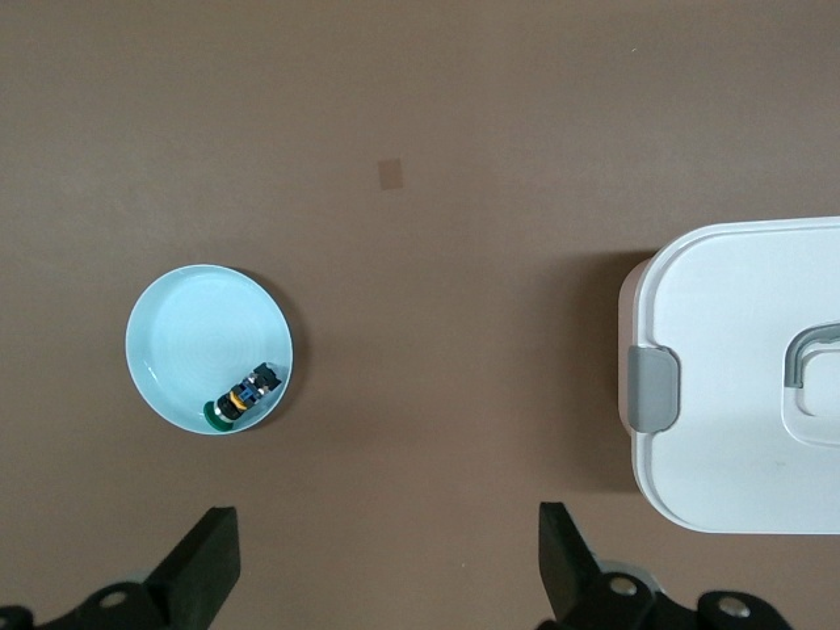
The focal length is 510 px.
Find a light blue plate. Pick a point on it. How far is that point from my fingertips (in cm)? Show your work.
Where the fingertips would meet: pixel (392, 512), depth ≈ 16.4 cm
Light blue plate: pixel (205, 324), depth ≈ 55.4 cm
Ahead = object depth − fingertip depth = 55.4 − 16.4 = 39.0 cm
Right of the fingertips ≈ -22.9 cm
Down from the fingertips ≈ -5.8 cm
Total distance = √(ahead² + right² + down²) = √(39.0² + (-22.9)² + (-5.8)²) = 45.6 cm
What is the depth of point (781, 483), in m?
0.376
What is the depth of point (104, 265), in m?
0.557
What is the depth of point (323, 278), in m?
0.538
